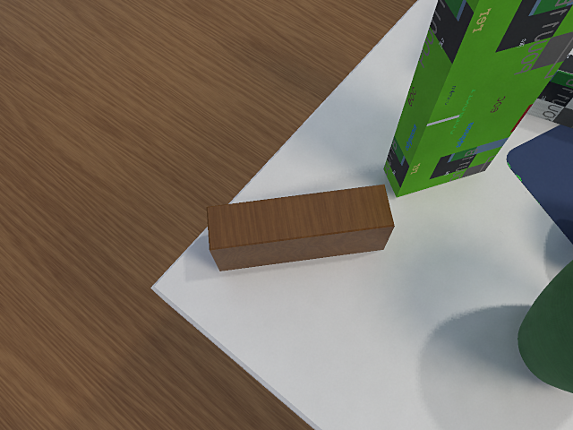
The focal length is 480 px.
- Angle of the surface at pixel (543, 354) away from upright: 10°
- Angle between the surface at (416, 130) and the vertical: 0°
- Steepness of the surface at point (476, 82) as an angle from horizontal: 90°
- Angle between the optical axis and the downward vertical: 24°
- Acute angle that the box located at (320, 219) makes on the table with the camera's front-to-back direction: 85°
